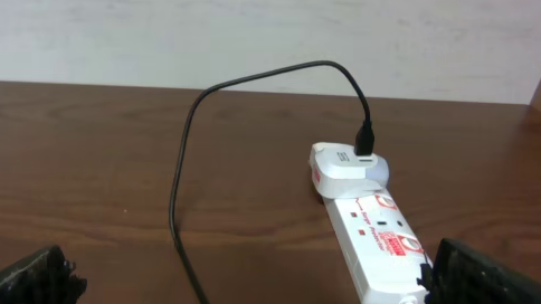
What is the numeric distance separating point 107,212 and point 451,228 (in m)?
0.334

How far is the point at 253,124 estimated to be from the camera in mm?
507

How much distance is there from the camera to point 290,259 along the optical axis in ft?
1.007

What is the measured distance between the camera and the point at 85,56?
0.554 m

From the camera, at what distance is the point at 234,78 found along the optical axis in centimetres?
60.2

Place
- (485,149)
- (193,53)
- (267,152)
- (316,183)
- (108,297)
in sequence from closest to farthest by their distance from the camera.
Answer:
1. (108,297)
2. (316,183)
3. (267,152)
4. (485,149)
5. (193,53)

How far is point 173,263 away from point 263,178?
0.477 ft

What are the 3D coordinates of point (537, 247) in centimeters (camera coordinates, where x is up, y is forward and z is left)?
(-9.0, 36.4, -25.2)

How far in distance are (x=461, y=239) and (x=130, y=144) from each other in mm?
374

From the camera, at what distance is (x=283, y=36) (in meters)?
0.573

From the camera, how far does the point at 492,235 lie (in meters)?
0.372

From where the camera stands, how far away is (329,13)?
562 millimetres

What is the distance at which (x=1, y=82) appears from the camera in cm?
55.9

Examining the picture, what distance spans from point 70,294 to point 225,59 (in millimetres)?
522

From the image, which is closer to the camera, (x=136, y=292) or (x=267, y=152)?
(x=136, y=292)

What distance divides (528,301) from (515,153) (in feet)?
1.775

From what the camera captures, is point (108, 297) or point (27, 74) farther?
point (27, 74)

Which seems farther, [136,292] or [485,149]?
[485,149]

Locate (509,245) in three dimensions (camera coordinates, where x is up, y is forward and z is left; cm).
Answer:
(-8.8, 36.2, -22.6)

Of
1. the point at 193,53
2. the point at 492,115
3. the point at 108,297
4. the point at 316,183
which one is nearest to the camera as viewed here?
the point at 108,297

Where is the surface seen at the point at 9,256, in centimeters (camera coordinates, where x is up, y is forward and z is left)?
(-8.5, 27.9, 21.2)

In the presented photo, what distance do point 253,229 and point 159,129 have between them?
218 millimetres

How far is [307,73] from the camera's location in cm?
60.9
